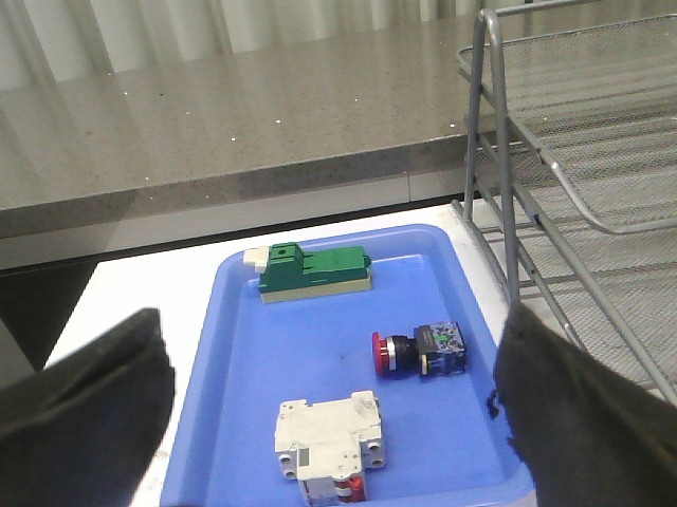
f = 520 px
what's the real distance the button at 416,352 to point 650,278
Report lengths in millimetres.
248 millimeters

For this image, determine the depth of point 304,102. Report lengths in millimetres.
813 millimeters

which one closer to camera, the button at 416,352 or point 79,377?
point 79,377

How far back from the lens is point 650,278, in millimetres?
502 millimeters

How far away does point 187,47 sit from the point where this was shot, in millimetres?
1193 millimeters

